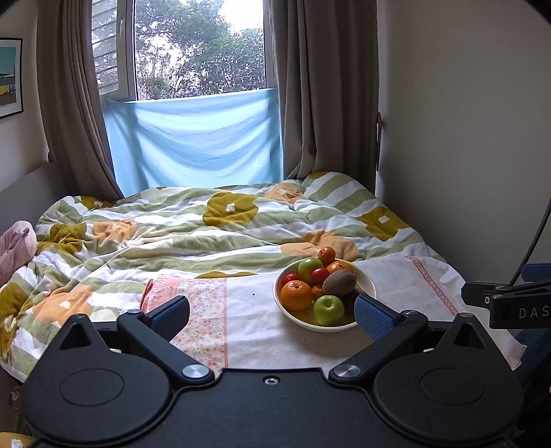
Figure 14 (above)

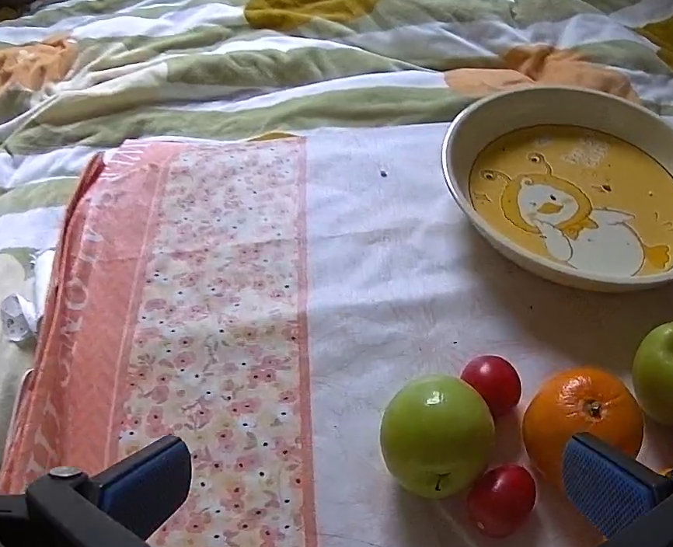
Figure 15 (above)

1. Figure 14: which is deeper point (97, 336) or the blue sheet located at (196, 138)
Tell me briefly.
Looks like the blue sheet located at (196, 138).
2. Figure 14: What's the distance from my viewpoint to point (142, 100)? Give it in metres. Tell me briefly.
1.34 metres, roughly.
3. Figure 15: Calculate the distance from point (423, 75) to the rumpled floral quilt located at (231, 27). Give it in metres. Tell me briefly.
Roughly 0.38 metres in a straight line.
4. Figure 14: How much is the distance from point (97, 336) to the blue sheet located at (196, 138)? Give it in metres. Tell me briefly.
Just about 1.64 metres.
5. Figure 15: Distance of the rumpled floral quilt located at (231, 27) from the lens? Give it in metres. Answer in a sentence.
The camera is 0.95 metres from the rumpled floral quilt located at (231, 27).
